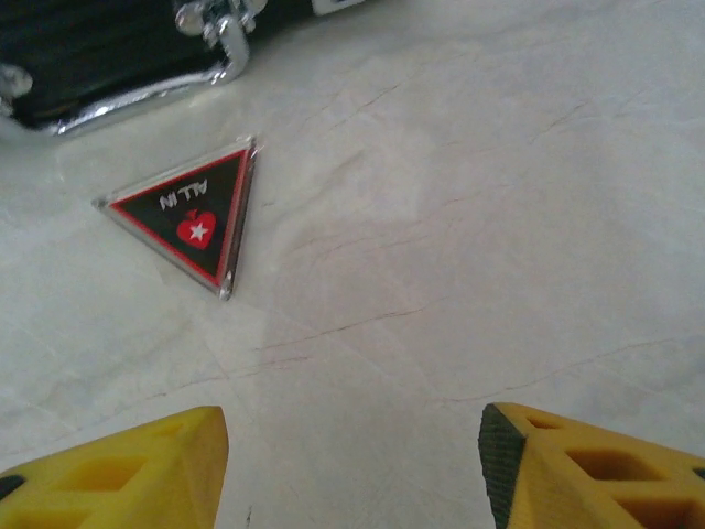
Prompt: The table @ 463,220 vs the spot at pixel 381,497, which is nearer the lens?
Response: spot at pixel 381,497

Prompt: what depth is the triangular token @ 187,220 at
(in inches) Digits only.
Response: 6.5

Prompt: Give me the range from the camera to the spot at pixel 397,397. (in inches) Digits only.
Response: 5.9

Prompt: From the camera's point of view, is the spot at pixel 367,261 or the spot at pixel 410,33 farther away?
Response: spot at pixel 410,33

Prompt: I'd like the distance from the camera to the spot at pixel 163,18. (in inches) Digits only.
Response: 6.4

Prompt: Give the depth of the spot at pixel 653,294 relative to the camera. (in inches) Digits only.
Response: 6.2

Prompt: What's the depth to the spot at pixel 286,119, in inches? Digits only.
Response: 7.4

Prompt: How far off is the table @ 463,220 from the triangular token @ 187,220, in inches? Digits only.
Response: 4.2

